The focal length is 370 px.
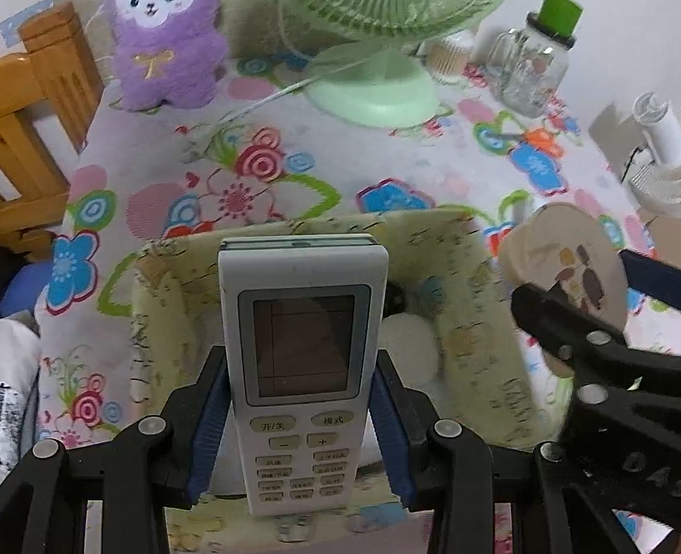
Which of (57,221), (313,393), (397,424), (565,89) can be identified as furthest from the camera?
(565,89)

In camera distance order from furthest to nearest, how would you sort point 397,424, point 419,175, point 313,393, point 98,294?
1. point 419,175
2. point 98,294
3. point 313,393
4. point 397,424

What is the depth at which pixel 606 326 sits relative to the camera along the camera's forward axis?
9.4cm

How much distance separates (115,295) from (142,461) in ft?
0.80

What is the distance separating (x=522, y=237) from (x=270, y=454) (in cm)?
12.8

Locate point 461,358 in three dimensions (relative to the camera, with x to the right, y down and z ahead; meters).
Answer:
(0.080, 0.053, 0.227)

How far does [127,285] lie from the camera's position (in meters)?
0.26

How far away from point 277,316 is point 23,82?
0.50m

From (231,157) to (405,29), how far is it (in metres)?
0.21

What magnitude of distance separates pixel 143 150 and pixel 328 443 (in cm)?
35.1

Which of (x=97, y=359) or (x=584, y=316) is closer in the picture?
(x=584, y=316)

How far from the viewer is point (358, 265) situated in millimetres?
93

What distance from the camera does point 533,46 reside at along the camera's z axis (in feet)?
1.17

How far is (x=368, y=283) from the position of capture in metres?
0.10

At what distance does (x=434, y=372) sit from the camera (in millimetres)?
246

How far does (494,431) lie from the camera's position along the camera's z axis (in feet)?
0.63

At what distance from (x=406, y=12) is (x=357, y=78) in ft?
0.53

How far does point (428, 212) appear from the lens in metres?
0.21

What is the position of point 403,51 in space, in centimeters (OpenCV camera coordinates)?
(10.4, -33.4, 47.1)

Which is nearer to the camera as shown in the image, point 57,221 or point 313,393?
point 313,393

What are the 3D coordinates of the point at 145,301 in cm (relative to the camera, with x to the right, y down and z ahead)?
(-9.7, 1.3, 16.5)

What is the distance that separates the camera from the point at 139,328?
0.16 meters

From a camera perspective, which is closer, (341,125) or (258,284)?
(258,284)
